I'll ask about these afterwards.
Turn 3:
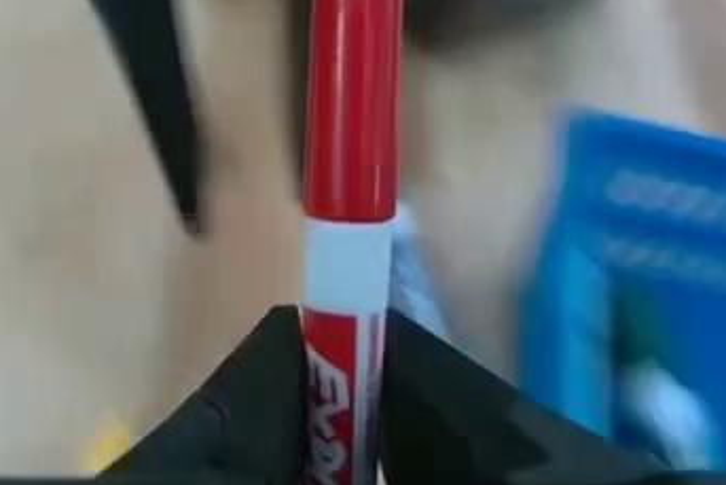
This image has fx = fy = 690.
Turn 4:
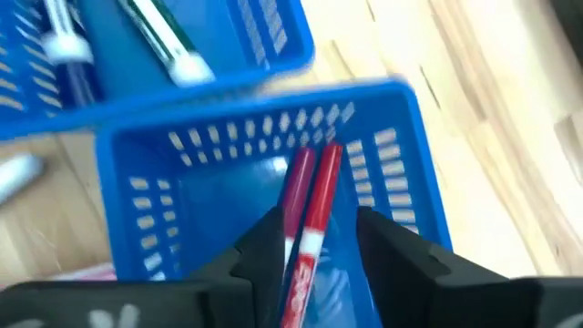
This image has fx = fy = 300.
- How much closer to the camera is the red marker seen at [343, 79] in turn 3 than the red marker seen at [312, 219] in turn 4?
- 2.6 inches
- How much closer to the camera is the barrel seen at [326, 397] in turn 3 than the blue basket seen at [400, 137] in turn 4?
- 1.3 inches
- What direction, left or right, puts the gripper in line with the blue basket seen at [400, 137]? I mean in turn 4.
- Right
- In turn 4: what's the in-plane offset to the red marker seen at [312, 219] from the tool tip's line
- 0.0 inches left; 0.8 inches down
